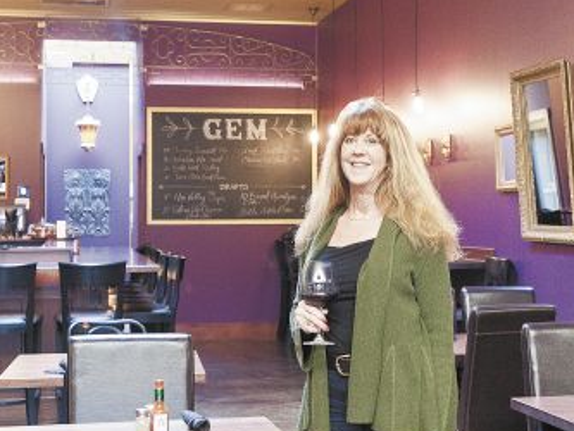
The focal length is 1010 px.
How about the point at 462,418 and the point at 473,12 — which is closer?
the point at 462,418

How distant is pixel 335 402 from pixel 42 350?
433cm

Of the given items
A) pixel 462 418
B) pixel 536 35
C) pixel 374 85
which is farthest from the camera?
pixel 374 85

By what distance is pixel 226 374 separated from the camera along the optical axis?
8293 mm

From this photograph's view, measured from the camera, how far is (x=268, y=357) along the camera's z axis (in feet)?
30.7

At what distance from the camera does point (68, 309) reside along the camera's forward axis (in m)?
6.19

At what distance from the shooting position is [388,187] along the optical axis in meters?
2.65

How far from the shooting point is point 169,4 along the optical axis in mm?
10298

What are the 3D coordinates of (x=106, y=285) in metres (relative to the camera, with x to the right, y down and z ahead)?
(-1.13, 0.43, 6.33)

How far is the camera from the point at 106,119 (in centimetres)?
1098

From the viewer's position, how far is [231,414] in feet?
21.7

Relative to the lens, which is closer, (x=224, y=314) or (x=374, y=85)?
(x=374, y=85)

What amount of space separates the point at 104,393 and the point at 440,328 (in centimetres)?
132

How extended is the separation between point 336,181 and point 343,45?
763cm

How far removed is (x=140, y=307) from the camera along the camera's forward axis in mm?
6835

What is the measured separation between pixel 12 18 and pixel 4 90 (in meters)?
0.78

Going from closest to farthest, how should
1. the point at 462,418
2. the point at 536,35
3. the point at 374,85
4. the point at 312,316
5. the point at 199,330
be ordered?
the point at 312,316, the point at 462,418, the point at 536,35, the point at 374,85, the point at 199,330

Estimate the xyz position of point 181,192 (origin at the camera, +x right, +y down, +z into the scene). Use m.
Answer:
(-1.14, -0.25, 10.96)

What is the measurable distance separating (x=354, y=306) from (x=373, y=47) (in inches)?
271

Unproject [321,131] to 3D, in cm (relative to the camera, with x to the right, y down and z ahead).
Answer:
(38, -92, 1105)

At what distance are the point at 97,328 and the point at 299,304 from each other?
217 centimetres

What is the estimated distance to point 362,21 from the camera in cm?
950

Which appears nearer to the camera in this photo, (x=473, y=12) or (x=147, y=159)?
(x=473, y=12)
